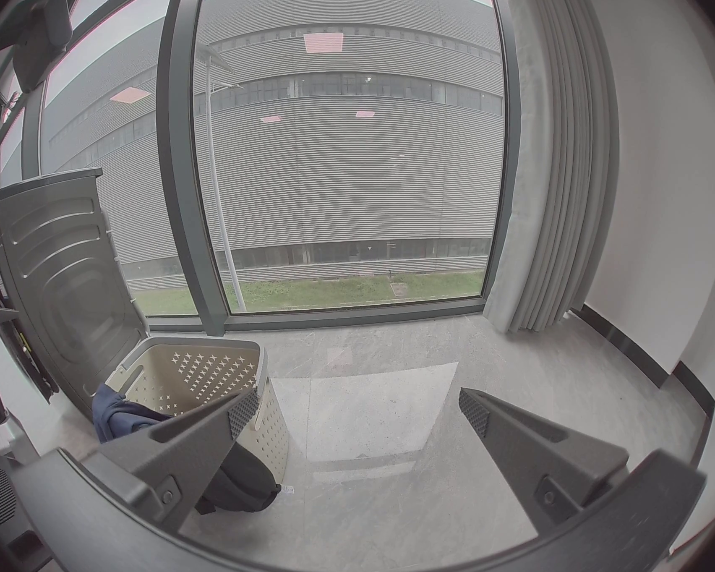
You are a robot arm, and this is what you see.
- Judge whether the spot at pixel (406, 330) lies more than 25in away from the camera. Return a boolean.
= True
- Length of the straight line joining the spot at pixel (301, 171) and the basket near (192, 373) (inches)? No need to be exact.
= 32
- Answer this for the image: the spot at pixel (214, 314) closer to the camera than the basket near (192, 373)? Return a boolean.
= False
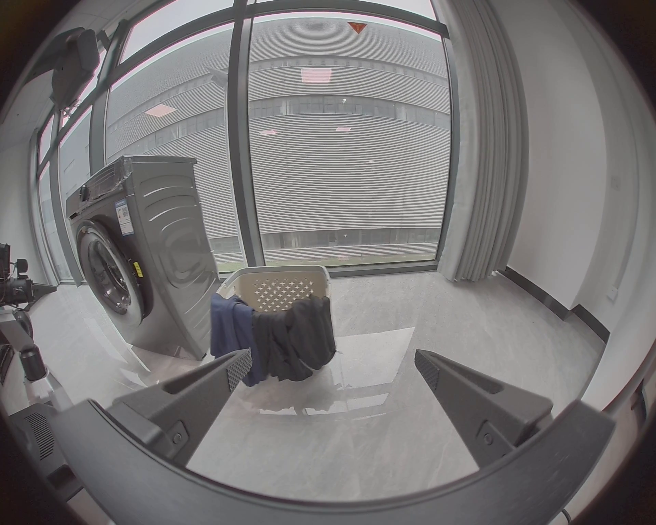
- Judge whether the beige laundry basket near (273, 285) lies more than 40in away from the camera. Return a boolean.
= False
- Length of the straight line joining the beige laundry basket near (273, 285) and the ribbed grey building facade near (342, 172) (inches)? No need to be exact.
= 33
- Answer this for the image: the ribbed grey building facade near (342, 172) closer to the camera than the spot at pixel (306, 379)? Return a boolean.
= False
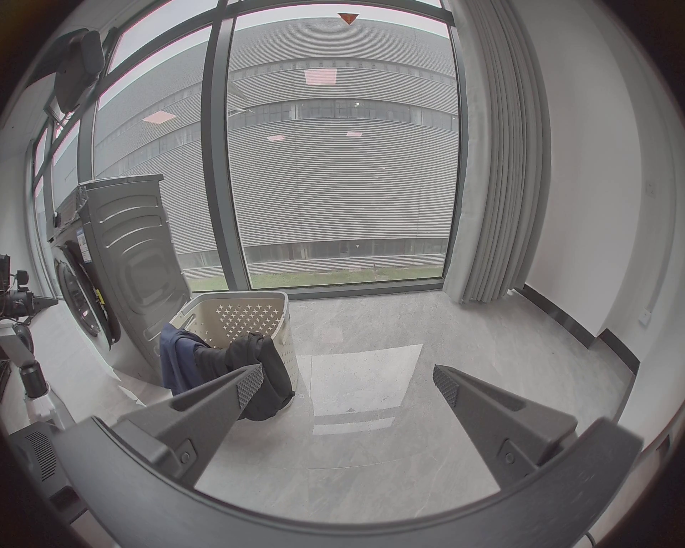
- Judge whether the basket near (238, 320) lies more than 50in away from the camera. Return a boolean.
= False
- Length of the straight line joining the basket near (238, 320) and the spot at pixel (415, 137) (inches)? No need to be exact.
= 52
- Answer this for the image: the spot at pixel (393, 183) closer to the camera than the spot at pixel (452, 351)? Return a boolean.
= False
